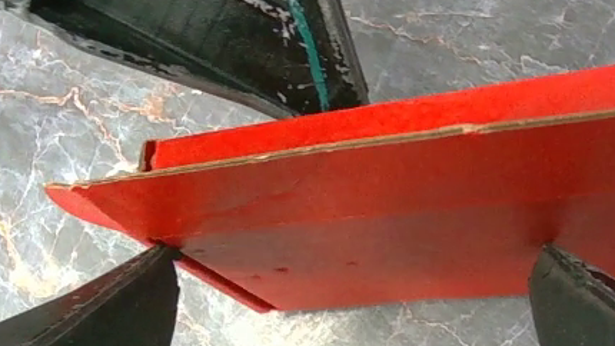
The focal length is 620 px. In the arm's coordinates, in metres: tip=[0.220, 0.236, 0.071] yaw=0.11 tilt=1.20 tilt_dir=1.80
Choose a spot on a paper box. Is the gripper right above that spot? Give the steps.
Paper box: pixel (442, 199)
Going straight down, the gripper lands at: (352, 255)
Gap right in the picture ≈ 0.026 m
Gap up in the picture ≈ 0.006 m
Picture right, in the arm's axes = (cos(yaw), sin(yaw)) = (cos(0.11), sin(0.11)) = (0.994, 0.110)
Picture up, in the arm's axes = (-sin(yaw), cos(yaw)) = (-0.110, 0.994)
Move = gap right * picture right + gap up * picture up = 0.026 * (0.994, 0.110) + 0.006 * (-0.110, 0.994) = (0.025, 0.009) m
Target = tip + move = (0.220, 0.236) + (0.025, 0.009) = (0.245, 0.245) m
Length of the move = sqrt(0.025^2 + 0.009^2) = 0.027 m
Lined up (within 0.02 m)? 0.027 >= 0.02, so no
